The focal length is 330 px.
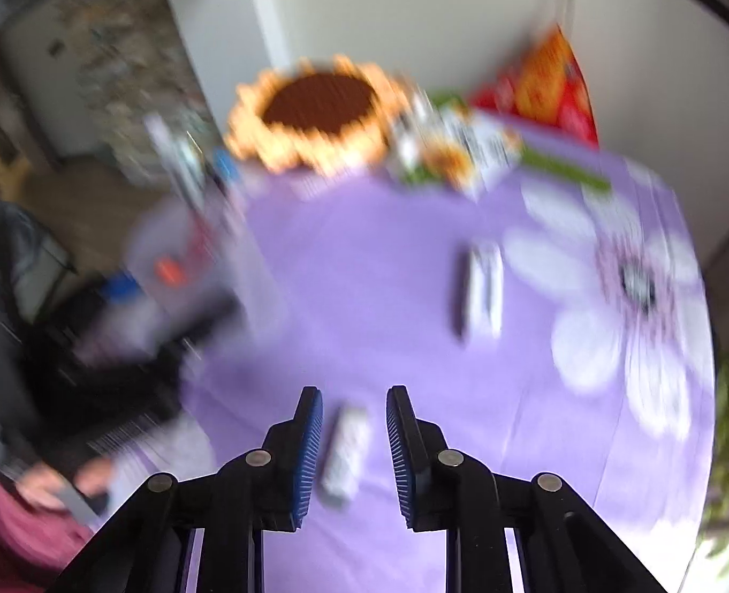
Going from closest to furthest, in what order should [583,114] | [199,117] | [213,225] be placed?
[213,225] → [583,114] → [199,117]

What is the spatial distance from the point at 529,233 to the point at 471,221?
0.053 m

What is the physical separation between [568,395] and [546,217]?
0.539 feet

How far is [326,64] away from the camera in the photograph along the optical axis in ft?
1.853

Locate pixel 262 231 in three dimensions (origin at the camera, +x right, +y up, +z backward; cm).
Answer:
(-9.3, 6.0, -28.7)

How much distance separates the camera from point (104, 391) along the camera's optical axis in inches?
4.24

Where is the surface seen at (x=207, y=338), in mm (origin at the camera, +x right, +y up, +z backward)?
(-80, -21, -155)

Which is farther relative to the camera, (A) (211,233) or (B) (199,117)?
(B) (199,117)

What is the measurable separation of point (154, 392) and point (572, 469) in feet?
0.783

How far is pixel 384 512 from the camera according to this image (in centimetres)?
16.1

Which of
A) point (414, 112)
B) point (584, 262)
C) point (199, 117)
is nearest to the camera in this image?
point (584, 262)

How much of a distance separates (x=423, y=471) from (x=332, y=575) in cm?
14.2

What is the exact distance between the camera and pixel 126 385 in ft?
0.375

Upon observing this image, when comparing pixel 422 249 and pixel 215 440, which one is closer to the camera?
pixel 215 440

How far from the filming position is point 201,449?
187 millimetres

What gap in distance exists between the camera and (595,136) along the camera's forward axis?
33.3 cm

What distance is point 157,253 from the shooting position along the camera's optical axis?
0.545 ft

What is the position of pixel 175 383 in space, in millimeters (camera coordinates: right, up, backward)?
(-85, -38, -127)

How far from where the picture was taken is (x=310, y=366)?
215mm

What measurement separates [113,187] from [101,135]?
0.413m

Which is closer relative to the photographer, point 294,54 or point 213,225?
point 213,225

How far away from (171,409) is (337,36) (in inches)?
26.83

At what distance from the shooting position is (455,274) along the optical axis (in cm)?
24.3
